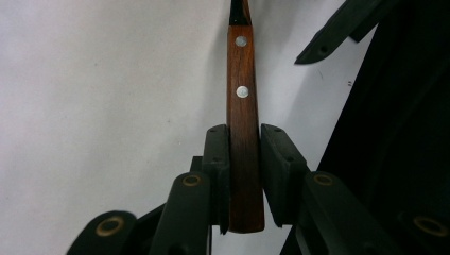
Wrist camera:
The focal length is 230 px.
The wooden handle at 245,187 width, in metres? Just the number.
0.011
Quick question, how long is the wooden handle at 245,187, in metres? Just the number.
0.083
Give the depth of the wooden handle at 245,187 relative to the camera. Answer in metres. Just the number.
0.084
